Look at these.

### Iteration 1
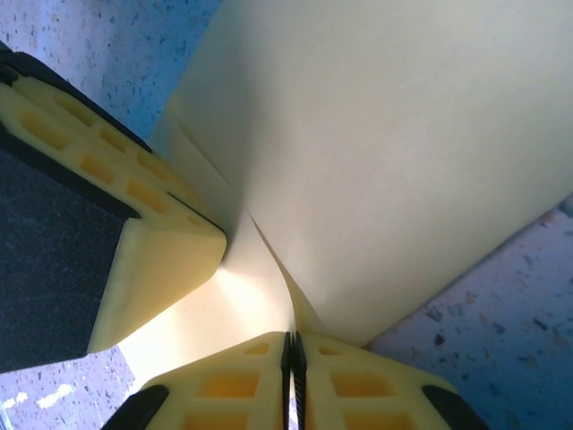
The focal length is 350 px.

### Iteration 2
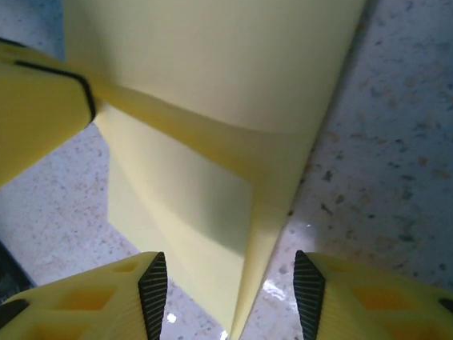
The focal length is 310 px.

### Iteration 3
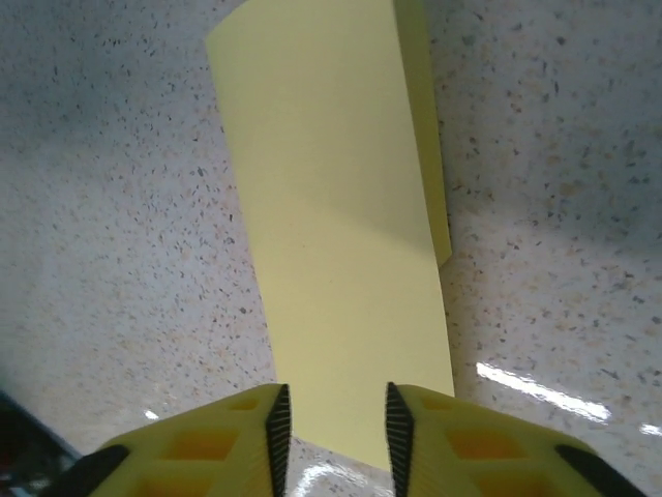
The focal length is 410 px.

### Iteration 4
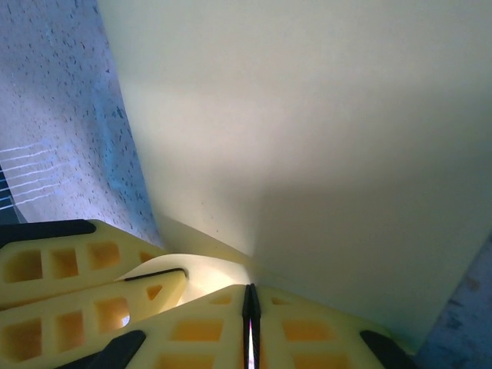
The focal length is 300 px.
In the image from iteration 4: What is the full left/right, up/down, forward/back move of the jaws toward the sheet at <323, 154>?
Shift 0.6 inches right, 2.0 inches up and 0.4 inches back.
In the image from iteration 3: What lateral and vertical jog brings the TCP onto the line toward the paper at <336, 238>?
The move is 0.0 inches left and 0.3 inches up.
